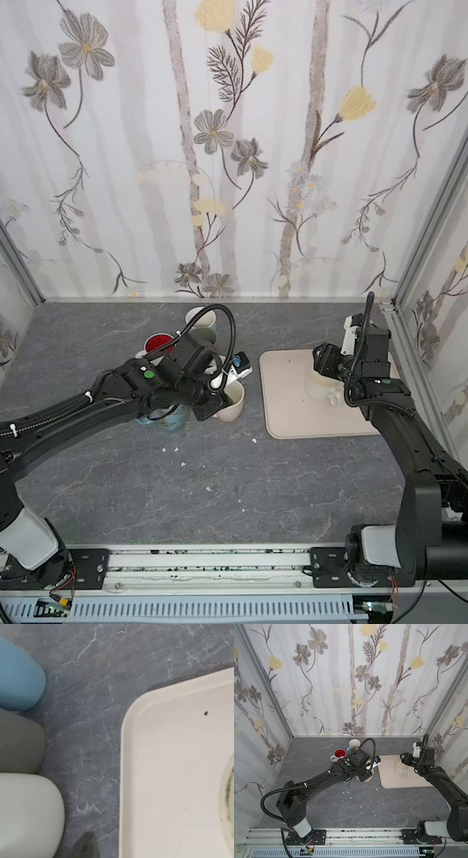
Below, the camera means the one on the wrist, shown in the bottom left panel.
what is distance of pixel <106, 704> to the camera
0.367 meters
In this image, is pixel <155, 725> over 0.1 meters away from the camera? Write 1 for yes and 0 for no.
1
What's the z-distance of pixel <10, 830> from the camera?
0.314 meters
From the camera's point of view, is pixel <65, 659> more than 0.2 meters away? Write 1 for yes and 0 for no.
1
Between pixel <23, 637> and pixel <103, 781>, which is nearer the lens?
pixel <103, 781>
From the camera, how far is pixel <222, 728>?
0.271 meters
